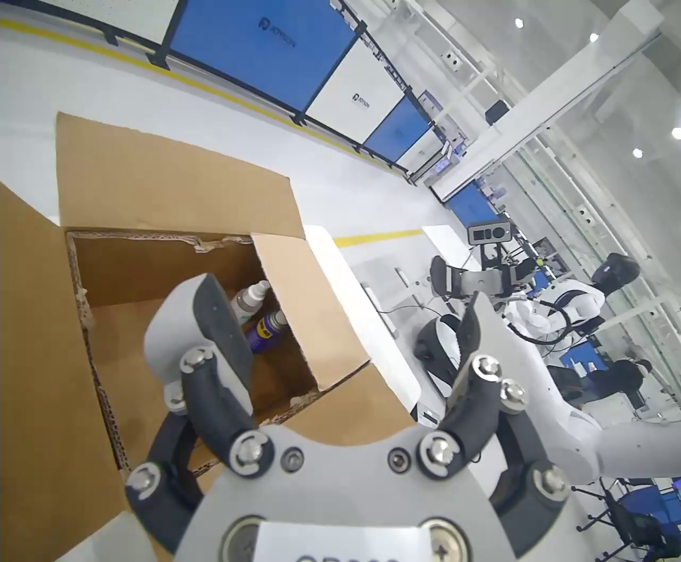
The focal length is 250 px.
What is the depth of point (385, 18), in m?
5.939
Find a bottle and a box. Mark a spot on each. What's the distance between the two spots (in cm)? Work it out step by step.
Bottle: at (247, 303), depth ≈ 36.1 cm
Box: at (152, 213), depth ≈ 26.2 cm
Difference in the image plane ≈ 12.2 cm
Depth difference = 36.1 − 26.2 = 9.9 cm
Distance = √(difference in the image plane² + depth difference²) = √(12.2² + 9.9²) = 15.7 cm
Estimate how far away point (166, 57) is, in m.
1.716
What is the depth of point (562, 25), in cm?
512.0
